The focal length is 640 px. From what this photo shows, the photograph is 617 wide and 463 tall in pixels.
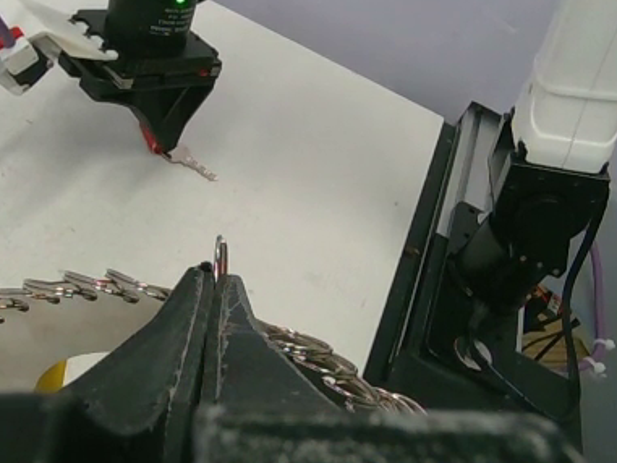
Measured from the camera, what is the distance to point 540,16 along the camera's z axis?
2.286 feet

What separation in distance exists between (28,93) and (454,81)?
1.588 feet

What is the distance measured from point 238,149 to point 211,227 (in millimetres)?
105

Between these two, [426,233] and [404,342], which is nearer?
[404,342]

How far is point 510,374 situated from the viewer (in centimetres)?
49.0

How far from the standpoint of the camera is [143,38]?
1.312 feet

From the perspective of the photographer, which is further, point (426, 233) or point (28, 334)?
point (426, 233)

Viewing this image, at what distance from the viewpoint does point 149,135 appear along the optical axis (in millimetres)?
477

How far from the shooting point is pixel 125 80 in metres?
0.384

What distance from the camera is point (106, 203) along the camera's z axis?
454mm

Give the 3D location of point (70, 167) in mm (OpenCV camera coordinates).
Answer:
(-180, -48, 465)

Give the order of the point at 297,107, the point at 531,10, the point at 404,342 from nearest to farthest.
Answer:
the point at 404,342, the point at 297,107, the point at 531,10

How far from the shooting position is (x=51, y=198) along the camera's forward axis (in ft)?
1.432

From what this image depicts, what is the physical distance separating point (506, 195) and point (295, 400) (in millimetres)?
400

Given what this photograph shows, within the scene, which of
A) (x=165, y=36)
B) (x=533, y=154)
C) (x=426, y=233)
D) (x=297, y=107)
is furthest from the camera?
(x=297, y=107)

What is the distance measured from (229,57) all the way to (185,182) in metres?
0.212

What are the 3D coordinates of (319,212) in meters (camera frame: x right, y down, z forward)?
(0.008, -0.016, 0.540)

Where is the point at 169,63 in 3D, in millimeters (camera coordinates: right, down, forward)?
(-91, -110, 407)

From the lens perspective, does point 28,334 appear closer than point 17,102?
Yes

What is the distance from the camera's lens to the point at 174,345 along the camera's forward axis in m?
0.096

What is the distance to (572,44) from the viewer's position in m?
0.392

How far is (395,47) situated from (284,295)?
417 millimetres

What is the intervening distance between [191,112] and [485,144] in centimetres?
37.5
